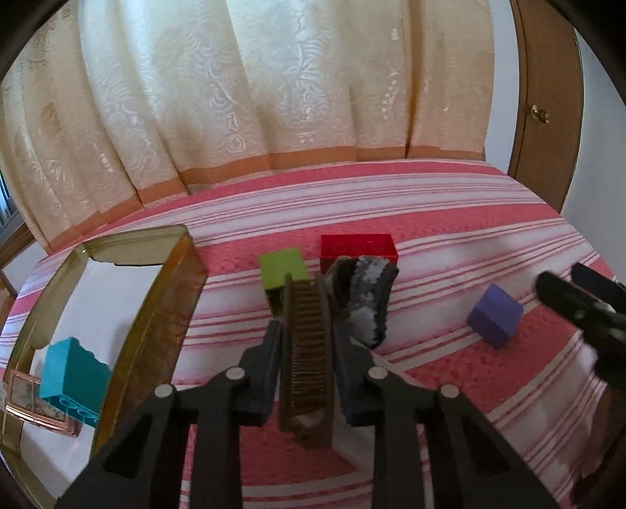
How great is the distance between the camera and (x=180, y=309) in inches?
6.42

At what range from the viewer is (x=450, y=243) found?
0.220m

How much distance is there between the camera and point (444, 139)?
39.1 cm

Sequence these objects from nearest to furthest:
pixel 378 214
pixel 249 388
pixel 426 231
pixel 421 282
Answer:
1. pixel 249 388
2. pixel 421 282
3. pixel 426 231
4. pixel 378 214

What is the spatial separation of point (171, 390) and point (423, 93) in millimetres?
499

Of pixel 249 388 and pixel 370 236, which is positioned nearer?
pixel 249 388

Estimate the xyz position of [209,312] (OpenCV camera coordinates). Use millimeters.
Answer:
(-79, 36, 181)

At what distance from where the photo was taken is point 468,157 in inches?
16.96

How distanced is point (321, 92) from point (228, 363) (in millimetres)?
377

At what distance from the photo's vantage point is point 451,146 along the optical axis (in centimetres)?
40.7

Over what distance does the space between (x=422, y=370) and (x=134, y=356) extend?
177mm

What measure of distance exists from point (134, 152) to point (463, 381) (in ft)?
1.590

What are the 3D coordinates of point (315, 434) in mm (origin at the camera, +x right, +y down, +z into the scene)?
(4, 68, 82)

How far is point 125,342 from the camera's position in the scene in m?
0.102

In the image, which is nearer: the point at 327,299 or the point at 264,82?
the point at 327,299

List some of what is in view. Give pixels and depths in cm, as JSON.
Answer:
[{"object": "striped bed", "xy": [450, 219], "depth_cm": 25.3}, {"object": "comb", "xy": [307, 360], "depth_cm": 10.4}]

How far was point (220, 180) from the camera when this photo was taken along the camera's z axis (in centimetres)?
36.5

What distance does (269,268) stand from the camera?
0.170 m
